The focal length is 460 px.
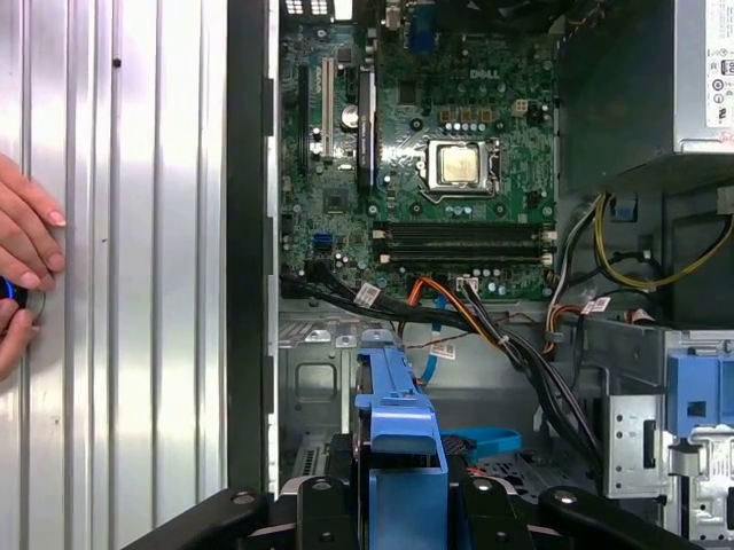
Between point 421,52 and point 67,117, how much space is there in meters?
0.33

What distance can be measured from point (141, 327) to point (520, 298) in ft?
1.15

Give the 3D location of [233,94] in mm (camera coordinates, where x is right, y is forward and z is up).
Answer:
(-71, 244, 101)

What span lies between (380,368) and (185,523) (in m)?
0.10

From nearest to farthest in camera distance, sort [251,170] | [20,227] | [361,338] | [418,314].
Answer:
[251,170], [361,338], [418,314], [20,227]

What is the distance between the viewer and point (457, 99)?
409mm

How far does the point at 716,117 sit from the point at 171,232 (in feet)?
1.38

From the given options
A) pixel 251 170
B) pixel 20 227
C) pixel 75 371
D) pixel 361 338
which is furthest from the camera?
pixel 75 371

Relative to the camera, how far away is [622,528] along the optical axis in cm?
9.6

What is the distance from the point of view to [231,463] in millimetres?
246

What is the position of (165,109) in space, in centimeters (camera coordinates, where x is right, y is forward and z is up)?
(-18.5, 42.0, 16.1)

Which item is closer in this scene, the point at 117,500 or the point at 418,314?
the point at 418,314

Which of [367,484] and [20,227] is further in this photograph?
[20,227]

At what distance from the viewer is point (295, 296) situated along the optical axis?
40.3 centimetres

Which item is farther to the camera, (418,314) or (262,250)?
(418,314)

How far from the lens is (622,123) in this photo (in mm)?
322

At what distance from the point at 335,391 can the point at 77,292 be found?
25.7cm

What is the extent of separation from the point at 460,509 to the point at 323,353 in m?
0.32

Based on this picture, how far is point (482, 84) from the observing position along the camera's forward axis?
0.41 m

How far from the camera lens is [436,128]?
40.8cm

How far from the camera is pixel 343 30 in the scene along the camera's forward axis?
0.41 metres

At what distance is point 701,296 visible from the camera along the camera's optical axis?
0.37 meters

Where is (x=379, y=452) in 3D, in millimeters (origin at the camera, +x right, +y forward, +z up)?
(4, 121, -45)
